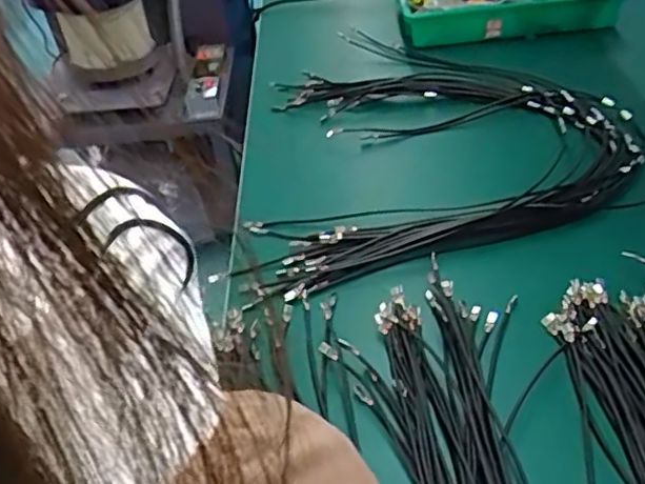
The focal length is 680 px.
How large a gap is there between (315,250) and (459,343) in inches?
8.49

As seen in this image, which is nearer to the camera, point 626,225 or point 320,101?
point 626,225

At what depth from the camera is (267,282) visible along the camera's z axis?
2.411 ft

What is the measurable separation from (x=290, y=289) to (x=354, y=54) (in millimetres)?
631

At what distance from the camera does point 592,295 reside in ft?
2.15

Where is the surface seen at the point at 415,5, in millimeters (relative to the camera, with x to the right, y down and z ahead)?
(179, -457, 1303)

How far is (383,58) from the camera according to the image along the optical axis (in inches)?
45.25

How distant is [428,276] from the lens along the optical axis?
68.9 cm

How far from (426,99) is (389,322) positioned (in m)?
0.46

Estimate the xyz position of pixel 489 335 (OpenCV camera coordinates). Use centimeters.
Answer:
(16.6, 9.2, 66.5)

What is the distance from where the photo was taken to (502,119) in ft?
3.10

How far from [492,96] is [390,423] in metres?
0.58

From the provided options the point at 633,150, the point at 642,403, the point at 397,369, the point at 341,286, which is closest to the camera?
the point at 642,403

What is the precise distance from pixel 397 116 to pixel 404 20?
310 mm

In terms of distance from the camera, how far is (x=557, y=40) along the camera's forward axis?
1.20 meters

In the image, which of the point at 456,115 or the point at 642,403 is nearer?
the point at 642,403

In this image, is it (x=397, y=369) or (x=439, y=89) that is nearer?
(x=397, y=369)

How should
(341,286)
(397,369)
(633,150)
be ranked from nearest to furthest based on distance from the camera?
(397,369), (341,286), (633,150)

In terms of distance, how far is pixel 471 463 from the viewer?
0.54 m

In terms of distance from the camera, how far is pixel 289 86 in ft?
3.47

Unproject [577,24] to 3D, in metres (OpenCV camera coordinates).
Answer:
(0.458, -0.391, 1.202)

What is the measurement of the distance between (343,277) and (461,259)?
129mm

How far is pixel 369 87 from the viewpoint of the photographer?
989mm
